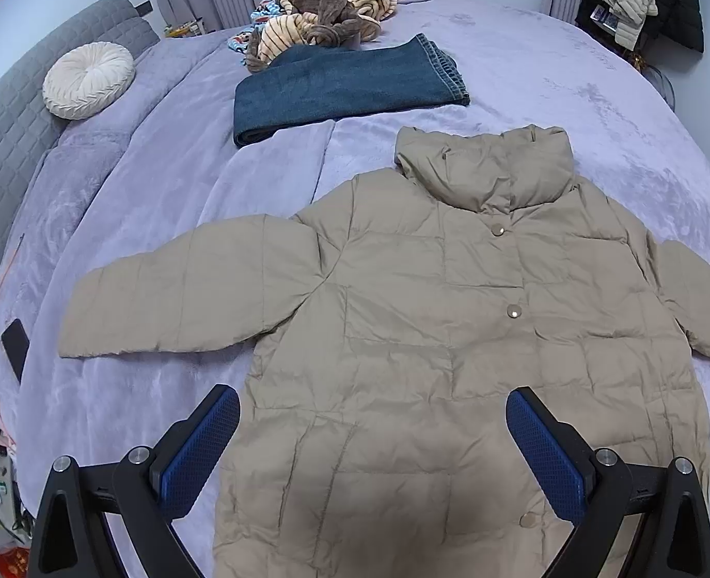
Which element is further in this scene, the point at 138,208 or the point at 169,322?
the point at 138,208

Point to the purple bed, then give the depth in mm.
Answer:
(600,113), 466 mm

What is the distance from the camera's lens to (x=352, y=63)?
529 millimetres

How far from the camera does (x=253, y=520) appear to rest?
0.230 m

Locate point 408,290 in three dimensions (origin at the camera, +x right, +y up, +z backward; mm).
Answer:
(55, -2, -322)

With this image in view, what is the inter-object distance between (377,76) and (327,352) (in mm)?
514

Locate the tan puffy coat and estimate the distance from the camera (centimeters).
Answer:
(451, 356), 28.1 centimeters

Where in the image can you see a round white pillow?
(89, 80)

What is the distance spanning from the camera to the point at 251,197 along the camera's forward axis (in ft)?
1.404

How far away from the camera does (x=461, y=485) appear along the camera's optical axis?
0.212 meters

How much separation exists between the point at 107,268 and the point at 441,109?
608 mm

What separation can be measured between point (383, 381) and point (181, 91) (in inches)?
31.91

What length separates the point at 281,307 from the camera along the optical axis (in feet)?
1.034

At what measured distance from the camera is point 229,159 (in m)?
0.476

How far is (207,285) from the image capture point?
13.02 inches

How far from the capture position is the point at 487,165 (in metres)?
0.343

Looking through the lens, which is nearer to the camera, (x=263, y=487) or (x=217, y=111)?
(x=263, y=487)

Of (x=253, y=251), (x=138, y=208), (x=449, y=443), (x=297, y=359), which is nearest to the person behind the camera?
(x=449, y=443)

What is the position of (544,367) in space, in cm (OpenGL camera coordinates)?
(17.8, -7.4, -25.6)

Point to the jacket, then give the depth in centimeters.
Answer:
(420, 356), 28.3 centimeters

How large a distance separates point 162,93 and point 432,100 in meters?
0.879
